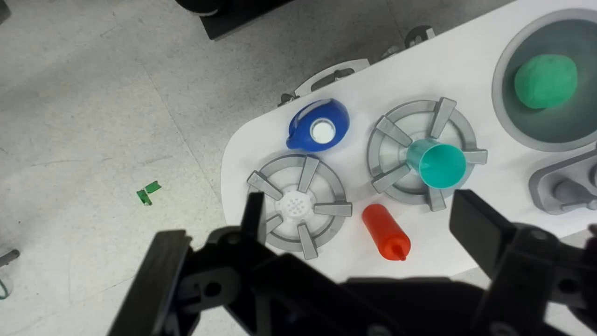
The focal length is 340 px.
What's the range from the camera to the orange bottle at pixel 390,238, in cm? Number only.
36.7
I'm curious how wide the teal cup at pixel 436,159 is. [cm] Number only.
6.9
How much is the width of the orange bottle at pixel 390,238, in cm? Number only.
3.3
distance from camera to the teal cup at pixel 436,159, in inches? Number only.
15.2
